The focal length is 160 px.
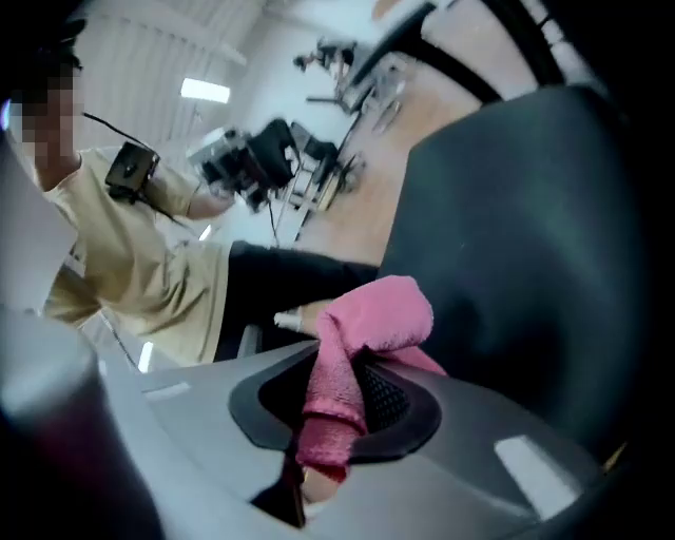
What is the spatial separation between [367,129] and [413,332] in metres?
2.97

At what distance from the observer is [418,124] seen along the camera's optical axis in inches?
38.55

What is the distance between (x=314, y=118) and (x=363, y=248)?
3443 millimetres

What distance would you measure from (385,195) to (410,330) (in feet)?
4.31

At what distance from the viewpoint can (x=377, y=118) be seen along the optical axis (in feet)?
6.02

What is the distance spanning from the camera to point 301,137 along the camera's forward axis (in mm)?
1652

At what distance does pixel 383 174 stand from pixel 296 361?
157.7 cm

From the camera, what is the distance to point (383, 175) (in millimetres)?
1304

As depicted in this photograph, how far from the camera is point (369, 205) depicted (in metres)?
1.39

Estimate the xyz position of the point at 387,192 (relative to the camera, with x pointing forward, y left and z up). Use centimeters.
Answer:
(118.2, -40.0, 58.3)

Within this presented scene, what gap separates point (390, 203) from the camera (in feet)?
3.66

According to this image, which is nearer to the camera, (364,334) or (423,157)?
(364,334)

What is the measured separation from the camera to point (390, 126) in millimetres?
1407

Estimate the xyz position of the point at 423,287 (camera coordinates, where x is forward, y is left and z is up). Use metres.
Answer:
(0.233, -0.136, -0.035)

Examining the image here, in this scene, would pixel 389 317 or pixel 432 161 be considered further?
pixel 432 161

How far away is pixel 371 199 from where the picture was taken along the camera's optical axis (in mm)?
1380
